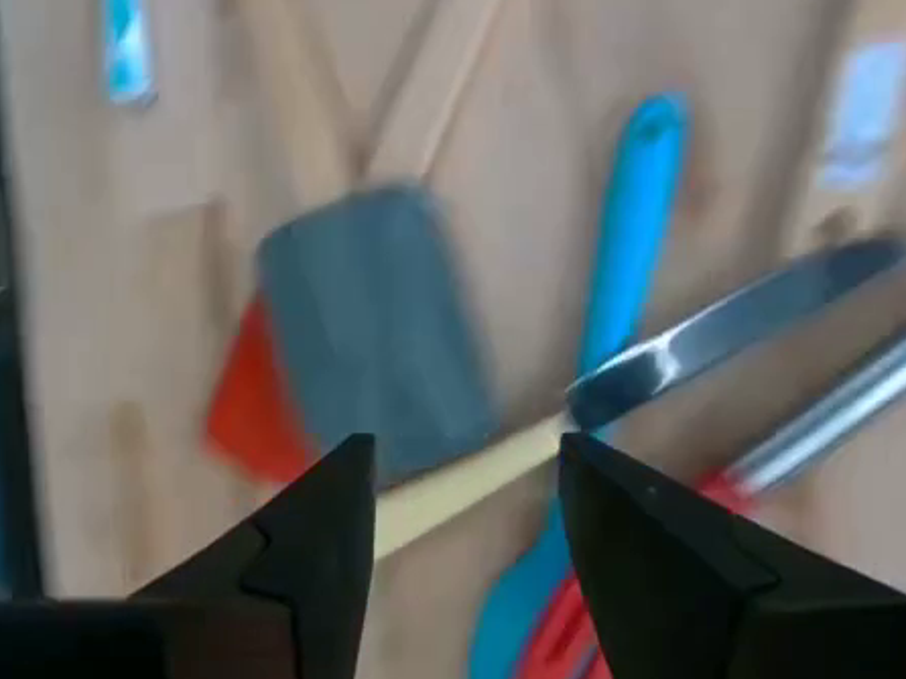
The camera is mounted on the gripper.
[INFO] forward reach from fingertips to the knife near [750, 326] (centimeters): 8.1
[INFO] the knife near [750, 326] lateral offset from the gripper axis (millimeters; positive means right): +85
